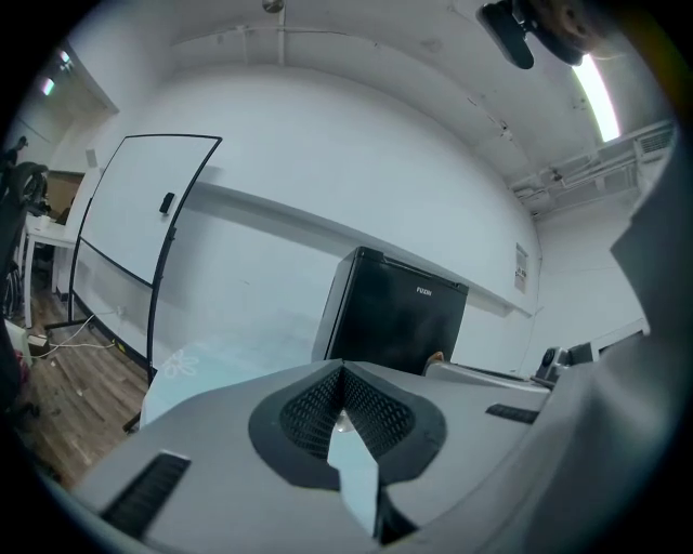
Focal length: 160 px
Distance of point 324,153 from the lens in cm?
89.2

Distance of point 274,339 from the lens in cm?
77.6

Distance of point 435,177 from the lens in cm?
108.6

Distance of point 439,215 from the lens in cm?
106.3

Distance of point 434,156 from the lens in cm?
110.7

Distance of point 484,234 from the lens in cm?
118.6

